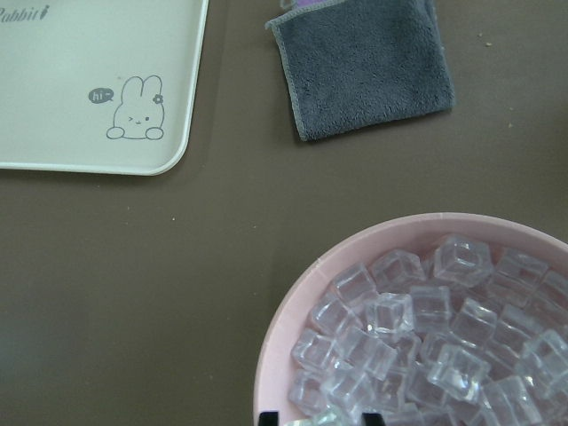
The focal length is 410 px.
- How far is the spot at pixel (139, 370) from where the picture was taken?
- approximately 34.1 cm
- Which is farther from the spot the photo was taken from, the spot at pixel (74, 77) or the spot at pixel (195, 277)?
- the spot at pixel (74, 77)
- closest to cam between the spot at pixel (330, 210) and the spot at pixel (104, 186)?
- the spot at pixel (330, 210)
